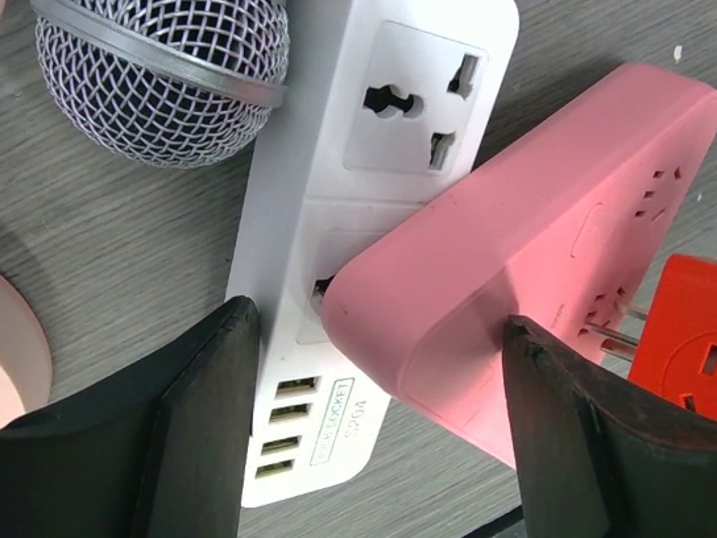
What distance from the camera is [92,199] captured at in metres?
0.16

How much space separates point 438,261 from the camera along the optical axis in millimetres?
133

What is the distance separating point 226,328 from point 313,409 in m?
0.05

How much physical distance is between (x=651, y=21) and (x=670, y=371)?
114 mm

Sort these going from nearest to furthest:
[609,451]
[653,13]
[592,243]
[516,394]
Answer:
[609,451] → [516,394] → [592,243] → [653,13]

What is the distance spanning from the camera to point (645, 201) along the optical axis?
0.526 ft

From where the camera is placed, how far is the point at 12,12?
13.6cm

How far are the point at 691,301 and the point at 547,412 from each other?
6.2cm

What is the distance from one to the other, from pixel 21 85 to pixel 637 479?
0.513ft

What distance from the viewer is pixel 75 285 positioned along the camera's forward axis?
0.17 metres

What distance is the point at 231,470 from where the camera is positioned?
116 mm

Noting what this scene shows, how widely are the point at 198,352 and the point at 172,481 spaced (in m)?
0.03

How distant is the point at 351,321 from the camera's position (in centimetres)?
13.1

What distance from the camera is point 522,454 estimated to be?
0.400 feet

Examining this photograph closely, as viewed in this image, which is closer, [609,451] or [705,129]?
[609,451]

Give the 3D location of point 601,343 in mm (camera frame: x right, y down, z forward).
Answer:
(81, 25, 184)

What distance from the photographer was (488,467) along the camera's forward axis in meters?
0.26

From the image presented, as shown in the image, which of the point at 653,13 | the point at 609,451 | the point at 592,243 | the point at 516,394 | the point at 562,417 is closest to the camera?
the point at 609,451

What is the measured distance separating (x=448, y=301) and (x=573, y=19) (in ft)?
0.35

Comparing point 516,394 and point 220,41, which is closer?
point 220,41

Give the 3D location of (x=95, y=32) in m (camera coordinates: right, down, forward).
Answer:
(-0.045, -0.041, 0.100)

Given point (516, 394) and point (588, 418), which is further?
point (516, 394)

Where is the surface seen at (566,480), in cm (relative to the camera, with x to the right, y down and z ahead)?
(3.5, 3.6, 9.4)
